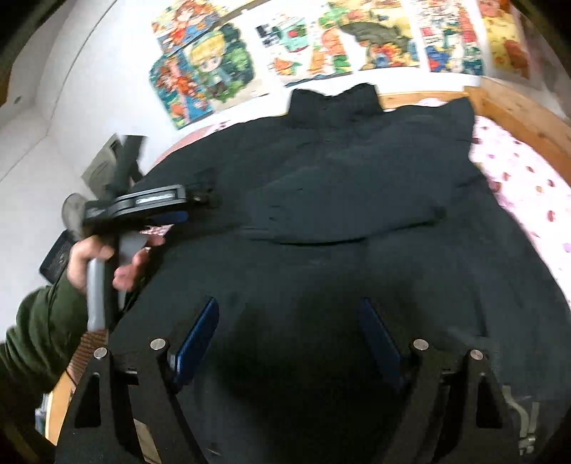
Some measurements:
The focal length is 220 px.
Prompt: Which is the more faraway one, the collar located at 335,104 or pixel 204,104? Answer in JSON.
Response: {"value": "pixel 204,104"}

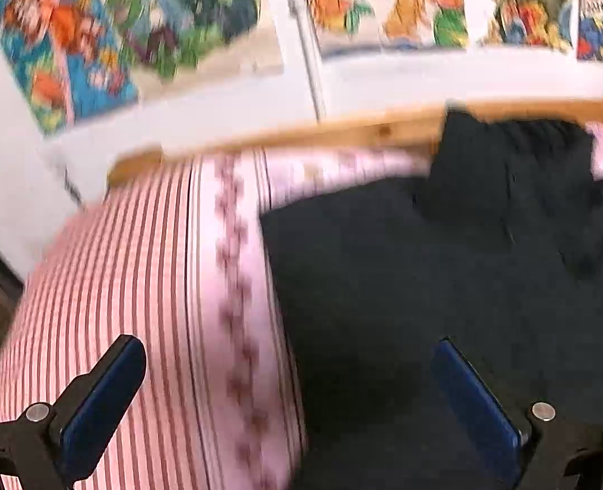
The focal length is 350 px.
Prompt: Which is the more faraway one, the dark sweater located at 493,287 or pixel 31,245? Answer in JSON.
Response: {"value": "pixel 31,245"}

